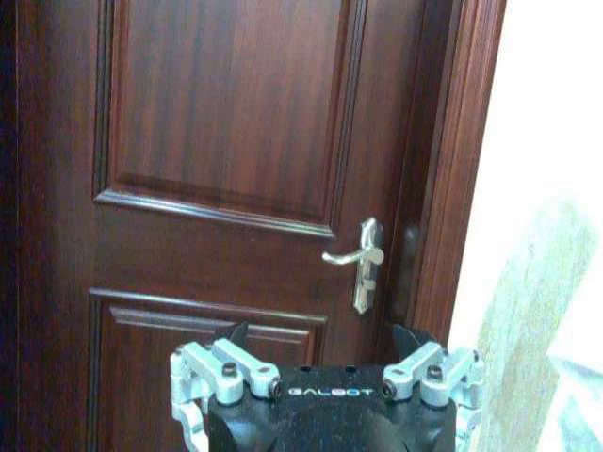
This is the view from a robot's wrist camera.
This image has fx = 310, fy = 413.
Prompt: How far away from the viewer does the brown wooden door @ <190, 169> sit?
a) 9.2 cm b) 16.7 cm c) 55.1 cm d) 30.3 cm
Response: c

